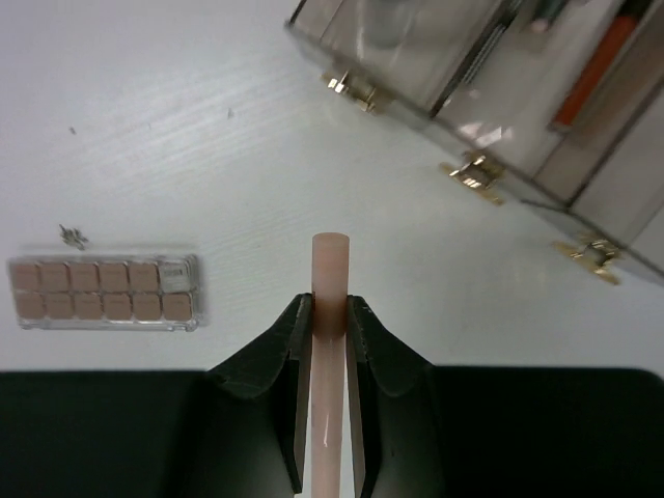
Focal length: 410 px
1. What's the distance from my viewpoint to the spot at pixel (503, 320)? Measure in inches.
10.6in
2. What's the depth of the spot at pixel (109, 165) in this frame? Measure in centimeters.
26.5cm
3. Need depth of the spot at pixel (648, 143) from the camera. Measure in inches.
9.5in
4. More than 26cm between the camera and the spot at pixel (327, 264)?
No
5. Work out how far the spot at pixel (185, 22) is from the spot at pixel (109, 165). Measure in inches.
4.0in
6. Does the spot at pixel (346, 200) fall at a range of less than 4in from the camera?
No
